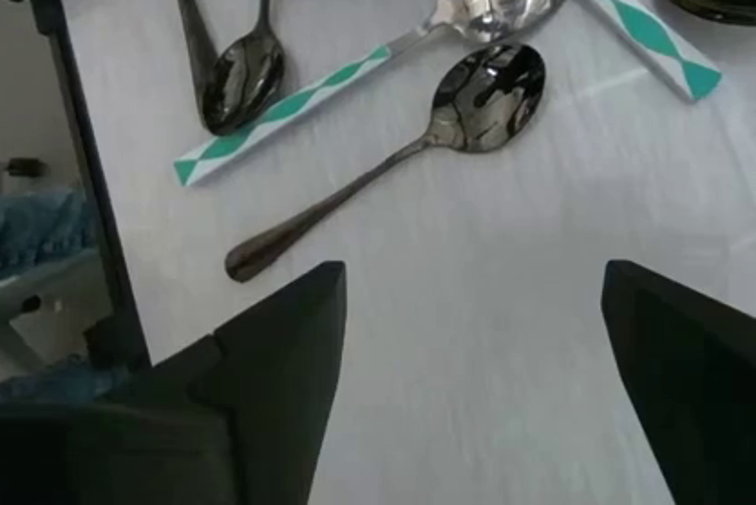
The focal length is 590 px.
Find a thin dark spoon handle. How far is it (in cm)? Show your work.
Pixel: (252, 257)
Edge pixels: (229, 272), (427, 139)
Apparent size = sqrt((427 - 229)^2 + (272 - 139)^2) = 239 px
True size: about 11.5 cm
Distance from the camera = focal length * true size / apparent size = 590 * 11.5 / 239 = 28.4 cm
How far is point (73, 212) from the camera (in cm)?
99.1
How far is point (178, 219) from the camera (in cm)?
29.2
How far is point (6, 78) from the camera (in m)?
1.452
